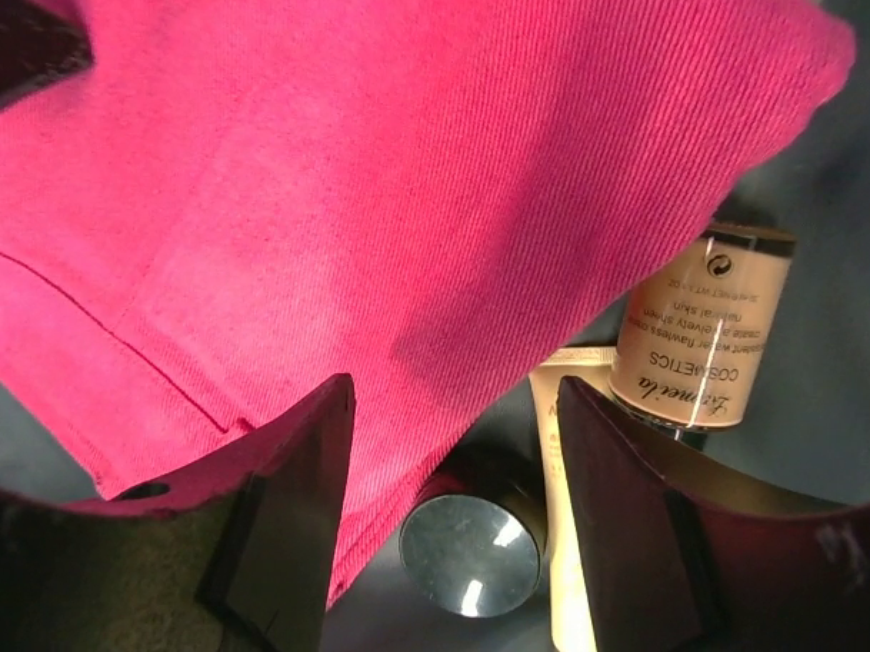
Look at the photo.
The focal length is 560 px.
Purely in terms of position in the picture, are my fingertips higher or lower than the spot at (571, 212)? lower
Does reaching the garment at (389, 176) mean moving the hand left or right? left
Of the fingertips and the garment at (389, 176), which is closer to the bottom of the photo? the fingertips
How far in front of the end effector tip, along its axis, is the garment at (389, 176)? about 4.8cm
